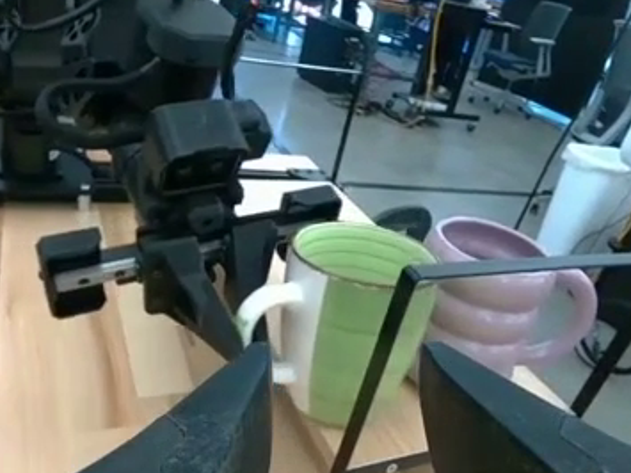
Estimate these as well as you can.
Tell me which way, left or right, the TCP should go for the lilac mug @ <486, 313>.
Right, that's it.
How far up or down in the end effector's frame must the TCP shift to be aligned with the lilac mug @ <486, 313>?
It's 9.8 cm down in the gripper's frame.
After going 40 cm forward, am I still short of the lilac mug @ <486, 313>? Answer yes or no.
no
